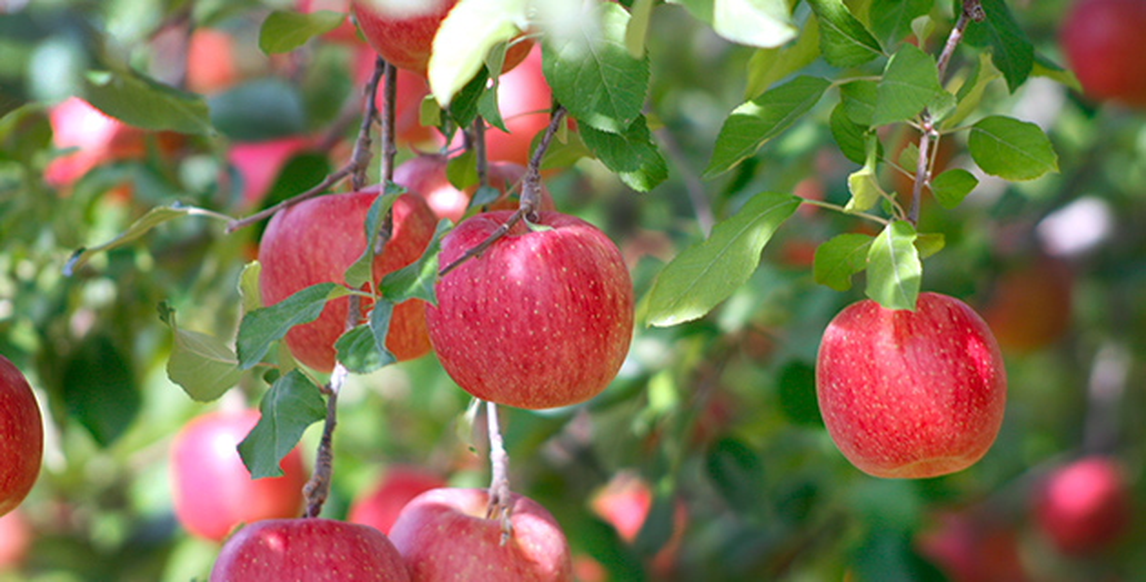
How big is the green leaf at pixel (137, 231) along its longest side in inches? -> 2.6 inches
Any idea how wide the blurred apple in background at pixel (226, 477) is in inches? -> 3.6 inches
Tell me which of the blurred apple in background at pixel (226, 477) and the green leaf at pixel (137, 231) is more distant from the lens. -> The blurred apple in background
gripper aperture needed for the red apple at pixel (532, 311) in inches? -> 3.0 inches
